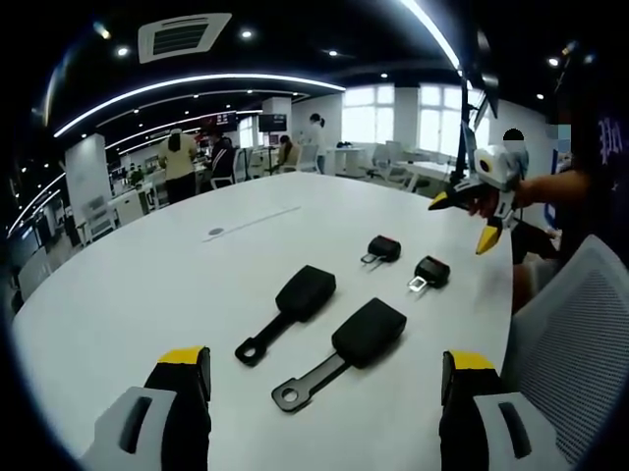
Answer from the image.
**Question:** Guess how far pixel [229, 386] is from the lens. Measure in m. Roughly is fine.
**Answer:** The depth is 0.17 m.

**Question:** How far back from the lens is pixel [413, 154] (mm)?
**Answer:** I'd estimate 3115 mm.

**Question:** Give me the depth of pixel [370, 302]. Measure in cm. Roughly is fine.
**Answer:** I'd say 23 cm.

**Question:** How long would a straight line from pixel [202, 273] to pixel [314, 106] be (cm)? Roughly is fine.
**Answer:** Somewhere around 630 cm.

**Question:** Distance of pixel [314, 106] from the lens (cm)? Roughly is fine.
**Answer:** About 499 cm.

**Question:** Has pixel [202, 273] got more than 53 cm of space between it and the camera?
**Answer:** no

